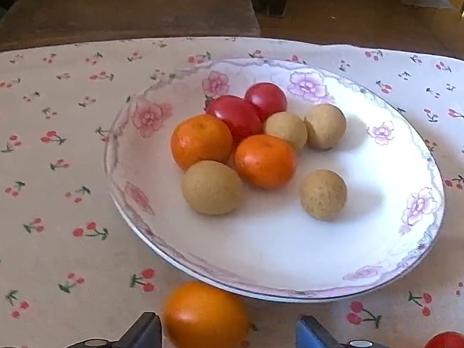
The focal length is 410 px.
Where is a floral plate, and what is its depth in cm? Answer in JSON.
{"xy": [265, 251], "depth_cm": 20.8}
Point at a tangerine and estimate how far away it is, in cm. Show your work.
Position in the image: (204, 320)
Edge pixels: (164, 306), (245, 336)
Apparent span = √((245 − 164)² + (336 − 306)²) = 86 px
True span ≈ 3.3 cm
Depth = focal length × true span ÷ apparent span = 410 × 3.3 ÷ 86 = 15.7 cm
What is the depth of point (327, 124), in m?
0.242
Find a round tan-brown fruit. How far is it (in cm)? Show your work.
Position in the image: (210, 186)
Edge pixels: (181, 188), (243, 188)
Apparent span = 243 − 181 = 62 px
True span ≈ 3.1 cm
Depth = focal length × true span ÷ apparent span = 410 × 3.1 ÷ 62 = 20.5 cm
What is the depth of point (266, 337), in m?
0.186
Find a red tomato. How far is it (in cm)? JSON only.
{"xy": [265, 96], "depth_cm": 24.8}
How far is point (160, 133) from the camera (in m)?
0.238
